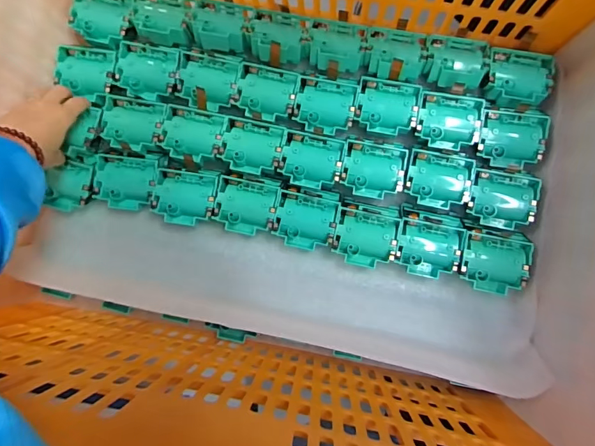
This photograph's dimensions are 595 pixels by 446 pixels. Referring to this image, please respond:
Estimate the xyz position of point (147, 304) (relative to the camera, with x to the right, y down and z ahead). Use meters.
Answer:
(-0.164, 0.089, 0.463)

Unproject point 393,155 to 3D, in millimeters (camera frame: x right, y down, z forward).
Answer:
(115, -81, 495)

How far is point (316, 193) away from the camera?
50.4cm

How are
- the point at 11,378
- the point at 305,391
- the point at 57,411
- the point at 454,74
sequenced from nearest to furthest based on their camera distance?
the point at 57,411
the point at 11,378
the point at 305,391
the point at 454,74

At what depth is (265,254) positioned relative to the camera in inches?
20.71

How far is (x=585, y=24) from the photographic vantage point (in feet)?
1.436

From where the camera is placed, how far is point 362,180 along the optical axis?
1.632 ft

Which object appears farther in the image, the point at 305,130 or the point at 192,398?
the point at 305,130

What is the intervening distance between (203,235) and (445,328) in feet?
1.053

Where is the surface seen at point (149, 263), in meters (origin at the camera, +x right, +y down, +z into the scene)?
(-0.184, 0.051, 0.527)

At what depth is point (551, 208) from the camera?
46.3cm

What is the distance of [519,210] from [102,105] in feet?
1.680

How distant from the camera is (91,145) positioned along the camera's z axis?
51.6 centimetres

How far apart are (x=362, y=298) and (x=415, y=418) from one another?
14.6cm

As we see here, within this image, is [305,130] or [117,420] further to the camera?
[305,130]

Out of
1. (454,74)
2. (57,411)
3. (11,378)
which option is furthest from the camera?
(454,74)

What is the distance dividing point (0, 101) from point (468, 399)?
61.3 cm

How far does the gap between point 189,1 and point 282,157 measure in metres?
0.243

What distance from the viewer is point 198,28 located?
0.511 m

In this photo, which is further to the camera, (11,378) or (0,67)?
(0,67)

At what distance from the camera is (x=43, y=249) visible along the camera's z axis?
0.520m

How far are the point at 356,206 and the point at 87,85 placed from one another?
14.40 inches

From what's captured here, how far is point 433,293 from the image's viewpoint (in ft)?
1.675
